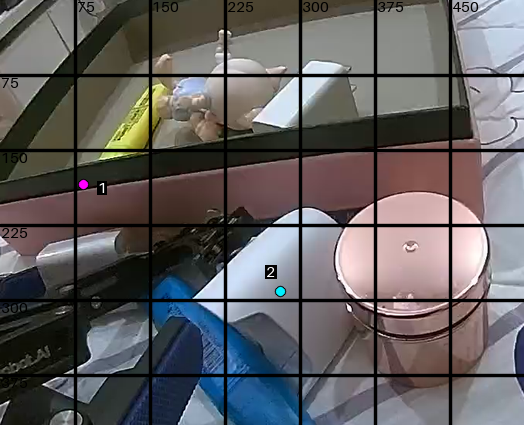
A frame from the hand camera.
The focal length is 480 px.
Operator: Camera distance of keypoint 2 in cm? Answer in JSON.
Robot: {"value_cm": 14.9}
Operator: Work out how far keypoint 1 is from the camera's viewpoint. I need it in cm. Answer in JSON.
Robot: {"value_cm": 22.2}
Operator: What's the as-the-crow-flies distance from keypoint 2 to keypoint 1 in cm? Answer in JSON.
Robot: {"value_cm": 12.4}
